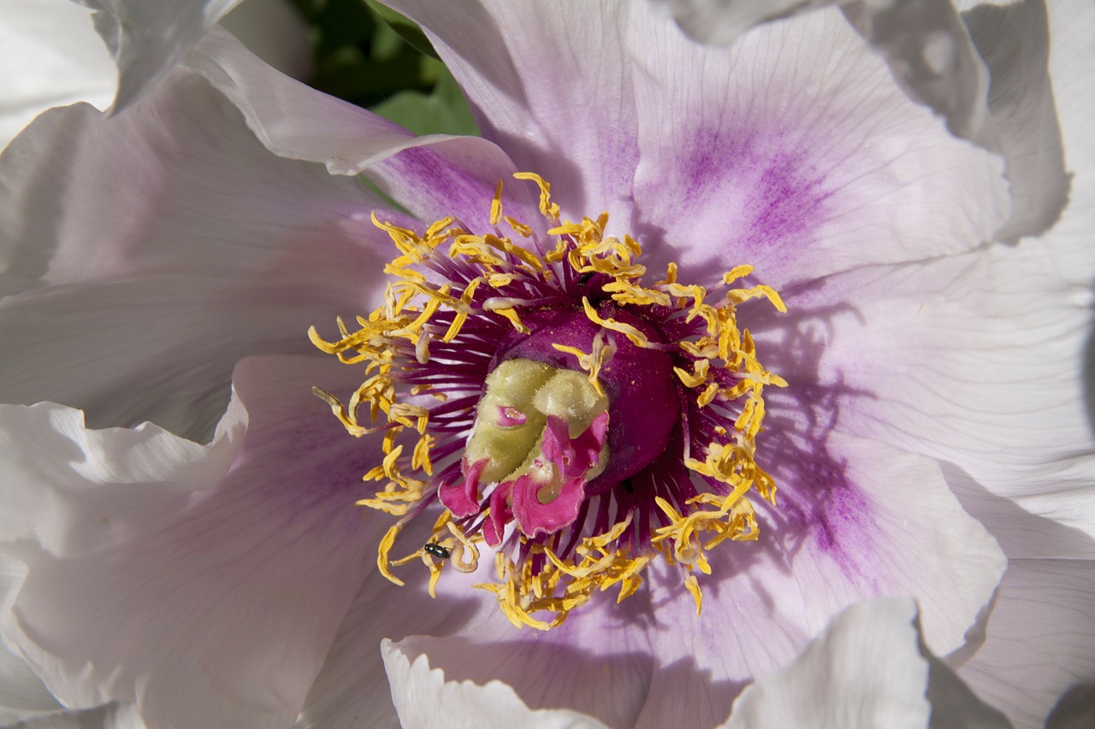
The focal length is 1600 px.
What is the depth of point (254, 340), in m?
0.209
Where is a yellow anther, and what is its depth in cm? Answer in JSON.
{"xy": [616, 326], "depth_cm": 19.2}
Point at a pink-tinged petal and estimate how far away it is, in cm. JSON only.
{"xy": [800, 158], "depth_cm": 18.0}
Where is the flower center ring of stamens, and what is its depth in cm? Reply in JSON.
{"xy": [555, 409], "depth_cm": 19.4}
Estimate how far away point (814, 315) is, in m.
0.189
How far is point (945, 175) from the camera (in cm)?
16.8
